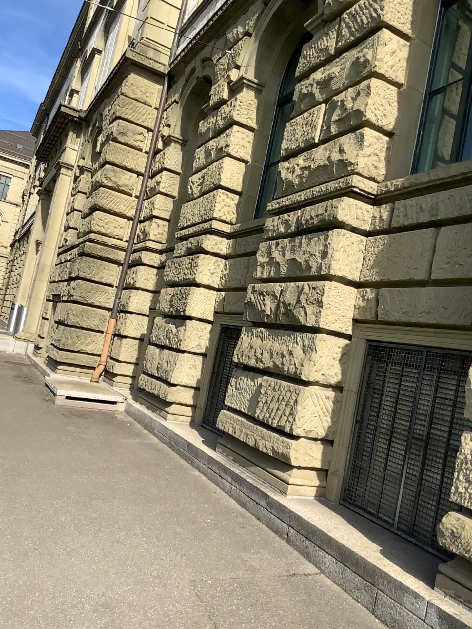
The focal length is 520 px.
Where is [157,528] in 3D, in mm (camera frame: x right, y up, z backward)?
(-585, -1660, -3943)

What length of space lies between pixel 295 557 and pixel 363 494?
3.71 ft

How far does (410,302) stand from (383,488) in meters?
1.64

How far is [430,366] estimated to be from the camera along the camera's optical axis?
4.34 metres

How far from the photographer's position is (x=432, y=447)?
13.7 ft

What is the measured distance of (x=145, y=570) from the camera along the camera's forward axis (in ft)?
11.0

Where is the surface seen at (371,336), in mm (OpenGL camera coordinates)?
(1271, -270, -4895)

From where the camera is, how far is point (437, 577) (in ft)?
10.6

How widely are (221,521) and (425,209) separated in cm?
314

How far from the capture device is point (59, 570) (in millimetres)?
3152

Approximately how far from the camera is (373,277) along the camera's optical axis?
4930 millimetres

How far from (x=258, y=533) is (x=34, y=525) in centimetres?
170

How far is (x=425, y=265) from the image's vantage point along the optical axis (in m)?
4.38

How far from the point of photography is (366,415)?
498 cm

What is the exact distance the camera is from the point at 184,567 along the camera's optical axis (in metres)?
3.47

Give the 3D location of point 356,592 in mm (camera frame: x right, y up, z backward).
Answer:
(812, -1906, -3510)
